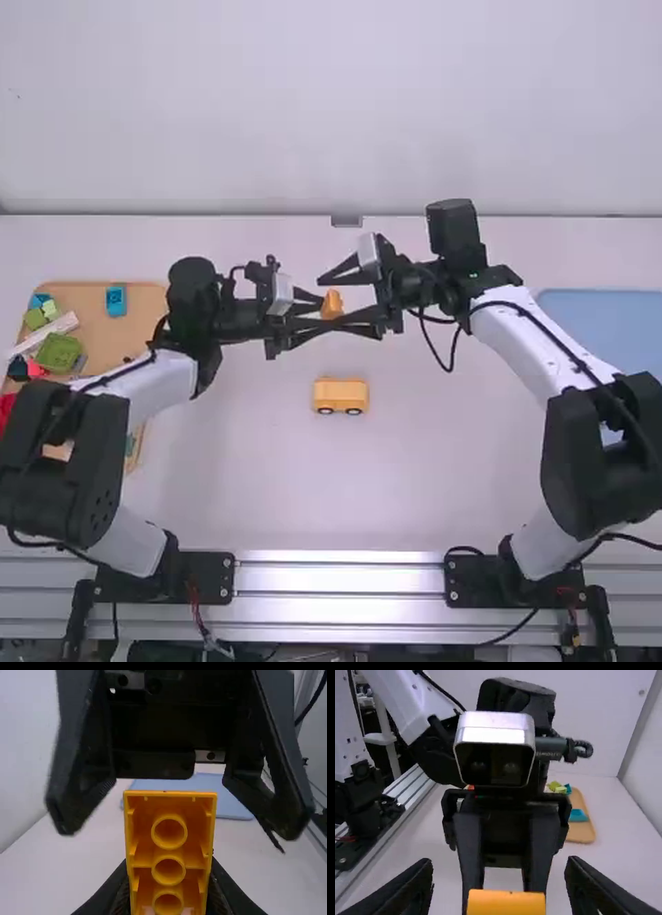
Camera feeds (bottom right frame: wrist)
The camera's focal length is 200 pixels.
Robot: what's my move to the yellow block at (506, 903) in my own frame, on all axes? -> That's 2 mm right, 1 mm down and 17 mm back.
